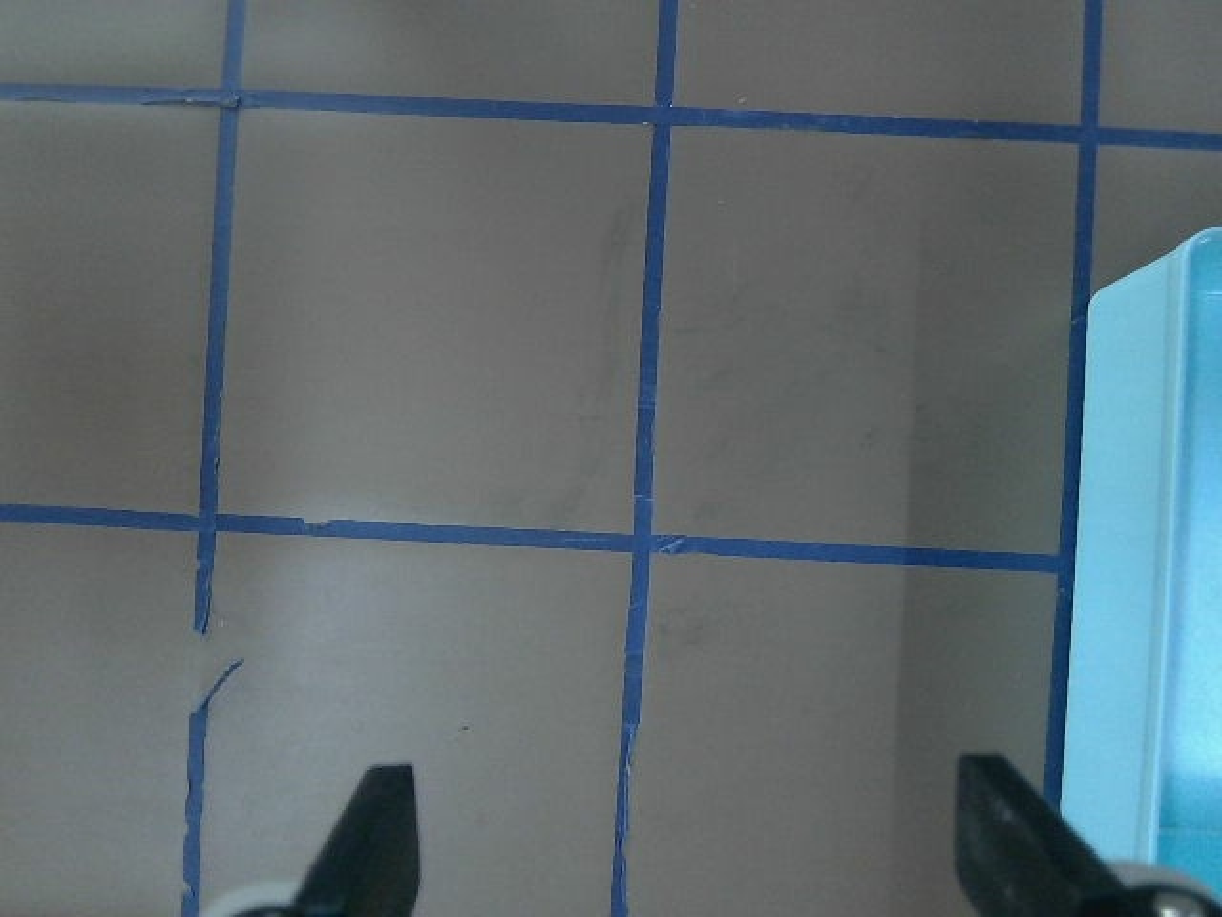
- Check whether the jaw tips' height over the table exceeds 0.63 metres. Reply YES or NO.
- NO
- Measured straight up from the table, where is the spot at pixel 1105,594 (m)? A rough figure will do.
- 0.04 metres
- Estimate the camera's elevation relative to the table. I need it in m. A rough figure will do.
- 0.50 metres
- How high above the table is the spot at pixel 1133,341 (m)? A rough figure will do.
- 0.05 metres
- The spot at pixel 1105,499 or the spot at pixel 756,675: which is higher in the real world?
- The spot at pixel 1105,499
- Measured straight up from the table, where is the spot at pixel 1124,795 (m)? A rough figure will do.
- 0.07 metres
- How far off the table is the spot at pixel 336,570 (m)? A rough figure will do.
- 0.00 metres
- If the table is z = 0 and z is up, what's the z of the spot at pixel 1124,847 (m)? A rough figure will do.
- 0.08 metres
